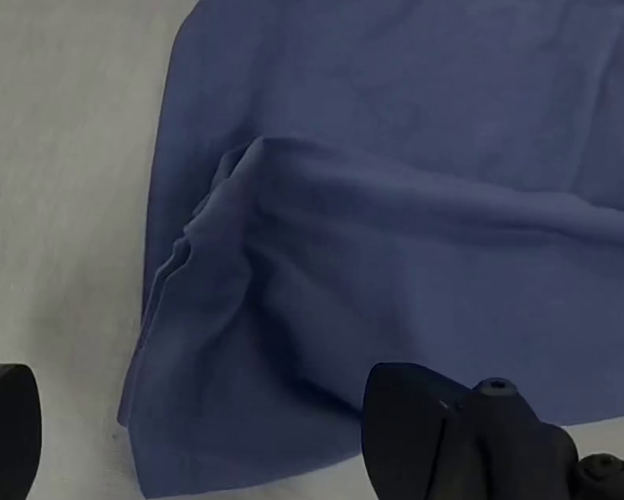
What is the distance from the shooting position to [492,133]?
0.766 ft

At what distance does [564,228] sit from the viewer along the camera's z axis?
218 mm

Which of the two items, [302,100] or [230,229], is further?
[302,100]

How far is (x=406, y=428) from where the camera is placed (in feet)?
0.328

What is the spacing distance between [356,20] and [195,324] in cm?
19.7

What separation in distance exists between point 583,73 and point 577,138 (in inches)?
2.80

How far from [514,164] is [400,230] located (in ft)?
0.286

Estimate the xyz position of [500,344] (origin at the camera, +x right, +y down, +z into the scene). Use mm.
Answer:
(83, 42, 185)

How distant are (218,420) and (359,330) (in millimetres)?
62

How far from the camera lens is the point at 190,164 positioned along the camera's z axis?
0.182m

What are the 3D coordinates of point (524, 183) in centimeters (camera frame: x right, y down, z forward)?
(11.6, -3.1, 22.7)

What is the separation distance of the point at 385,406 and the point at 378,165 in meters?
0.123

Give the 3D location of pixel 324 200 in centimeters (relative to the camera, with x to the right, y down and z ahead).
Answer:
(0.6, -2.1, 18.9)

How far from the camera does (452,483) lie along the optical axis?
3.07 inches

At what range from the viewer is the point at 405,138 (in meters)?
0.217

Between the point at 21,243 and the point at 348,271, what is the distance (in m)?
0.133

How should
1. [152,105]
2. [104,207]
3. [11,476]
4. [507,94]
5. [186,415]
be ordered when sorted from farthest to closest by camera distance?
[507,94], [152,105], [104,207], [186,415], [11,476]

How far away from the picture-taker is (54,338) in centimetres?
14.5

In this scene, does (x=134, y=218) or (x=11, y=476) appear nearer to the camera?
(x=11, y=476)

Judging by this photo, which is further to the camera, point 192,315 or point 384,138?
point 384,138

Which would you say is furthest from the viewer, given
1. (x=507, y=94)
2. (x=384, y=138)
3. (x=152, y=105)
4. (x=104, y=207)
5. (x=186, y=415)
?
(x=507, y=94)

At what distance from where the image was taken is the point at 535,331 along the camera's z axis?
19.2 centimetres

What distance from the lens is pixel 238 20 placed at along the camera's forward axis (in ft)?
0.713
